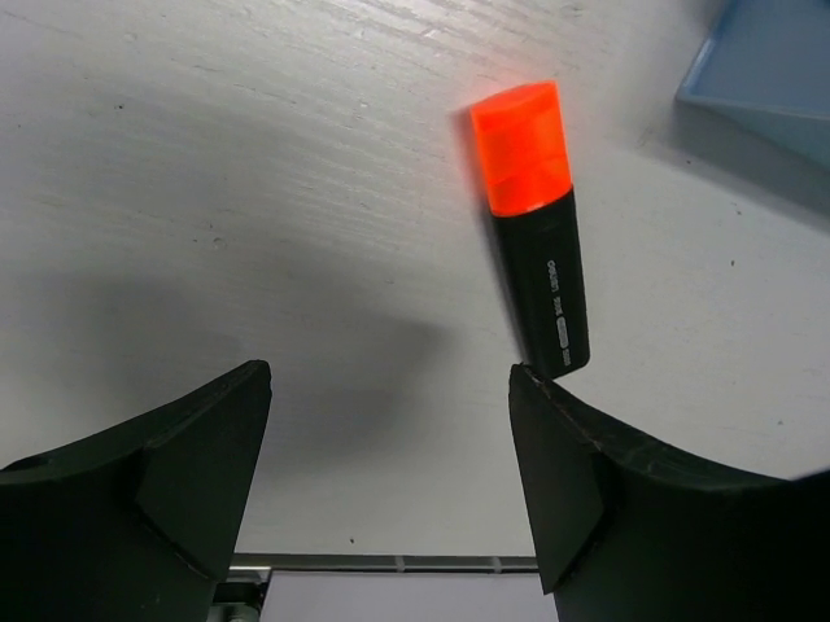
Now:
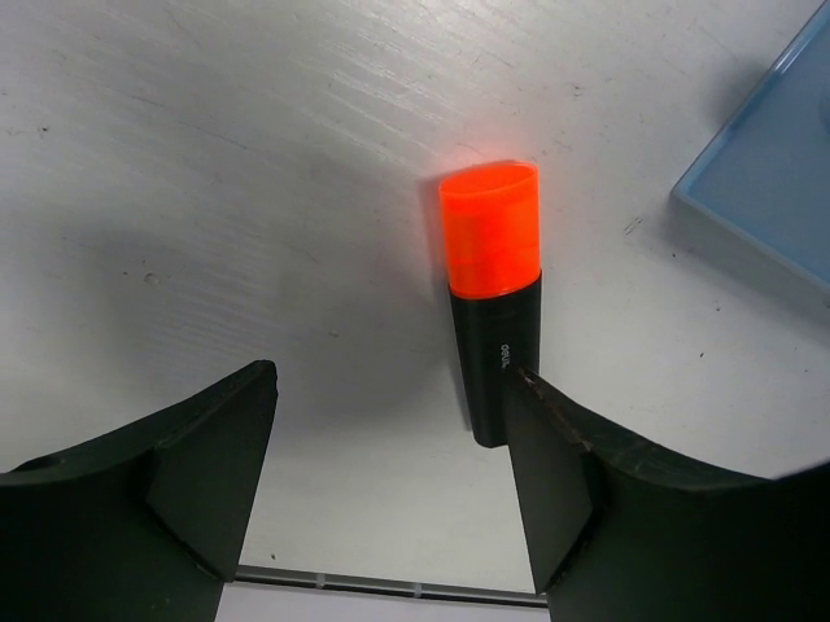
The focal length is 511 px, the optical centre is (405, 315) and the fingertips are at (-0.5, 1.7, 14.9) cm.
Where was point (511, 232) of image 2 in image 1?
[540, 143]
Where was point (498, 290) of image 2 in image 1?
[536, 204]
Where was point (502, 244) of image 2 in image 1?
[534, 155]
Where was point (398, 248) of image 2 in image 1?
[439, 185]
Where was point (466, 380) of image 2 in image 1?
[517, 306]
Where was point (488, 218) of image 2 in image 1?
[517, 130]
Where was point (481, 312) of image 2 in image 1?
[524, 228]
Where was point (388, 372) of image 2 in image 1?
[443, 314]
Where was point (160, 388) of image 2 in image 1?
[231, 360]
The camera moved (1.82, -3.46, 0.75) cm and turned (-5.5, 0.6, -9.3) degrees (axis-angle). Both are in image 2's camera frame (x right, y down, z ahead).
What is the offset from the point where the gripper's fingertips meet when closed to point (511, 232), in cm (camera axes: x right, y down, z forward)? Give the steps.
Same point in image 1: (540, 143)
Lens distortion: small
Without the rotation = (540, 143) rotated by (5.5, -0.6, 9.3) degrees = (570, 112)
Parallax in y = 112 - 232 = -120 px
Pixels from centre = 112 - 315 = -203 px
Depth = (focal length * move down - pixels from centre * move ahead) / parallax = (511 * (-3.46) - (-203) * 0.75) / (-120) = (-1768.06 - (-152.25)) / (-120) = -1615.81 / (-120) = 13.5 cm
Right of the camera = (x - centre x) * depth / focal length = (511 - 405) * 13.5 / 511 = 2.8 cm
Down from the camera = (y - centre y) * depth / focal length = (232 - 315) * 13.5 / 511 = -2.2 cm
Offset = (right, down, depth) - fingertips = (2.8, -2.2, 13.5) - (-0.5, 1.7, 14.9) = (3.3, -3.9, -1.4) cm
If I closed now, would that point be between the fingertips? no
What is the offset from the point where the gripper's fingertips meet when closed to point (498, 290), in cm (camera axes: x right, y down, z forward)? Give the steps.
Same point in image 1: (536, 204)
Lens distortion: small
Without the rotation = (536, 204) rotated by (5.5, -0.6, 9.3) degrees = (554, 175)
Parallax in y = 175 - 290 = -115 px
Pixels from centre = 175 - 315 = -140 px
Depth = (focal length * move down - pixels from centre * move ahead) / parallax = (511 * (-3.46) - (-140) * 0.75) / (-115) = (-1768.06 - (-105)) / (-115) = -1663.06 / (-115) = 14.5 cm
Right of the camera = (x - centre x) * depth / focal length = (498 - 405) * 14.5 / 511 = 2.6 cm
Down from the camera = (y - centre y) * depth / focal length = (290 - 315) * 14.5 / 511 = -0.7 cm
Offset = (right, down, depth) - fingertips = (2.6, -0.7, 14.5) - (-0.5, 1.7, 14.9) = (3.1, -2.4, -0.4) cm
If I closed now, would that point be between the fingertips? no
